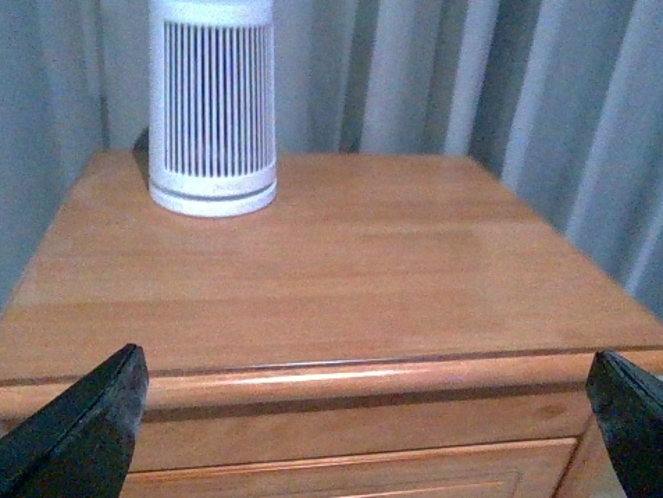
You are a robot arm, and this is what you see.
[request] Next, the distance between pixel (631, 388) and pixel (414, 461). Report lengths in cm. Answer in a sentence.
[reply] The distance separating pixel (631, 388) and pixel (414, 461) is roughly 34.1 cm.
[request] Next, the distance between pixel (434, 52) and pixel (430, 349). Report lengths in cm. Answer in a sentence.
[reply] The distance separating pixel (434, 52) and pixel (430, 349) is roughly 47.8 cm.
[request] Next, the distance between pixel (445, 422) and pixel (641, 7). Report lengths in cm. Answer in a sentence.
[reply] The distance separating pixel (445, 422) and pixel (641, 7) is roughly 58.5 cm.
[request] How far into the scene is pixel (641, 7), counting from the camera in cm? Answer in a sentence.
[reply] Pixel (641, 7) is at a depth of 67.8 cm.
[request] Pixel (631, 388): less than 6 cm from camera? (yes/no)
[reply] no
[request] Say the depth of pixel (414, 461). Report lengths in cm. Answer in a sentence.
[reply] In camera coordinates, pixel (414, 461) has a depth of 40.5 cm.
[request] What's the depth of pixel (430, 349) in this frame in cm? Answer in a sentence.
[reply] The distance from the camera to pixel (430, 349) is 36.1 cm.
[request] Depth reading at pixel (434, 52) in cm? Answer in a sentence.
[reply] Measured from the camera, pixel (434, 52) is 71.3 cm away.
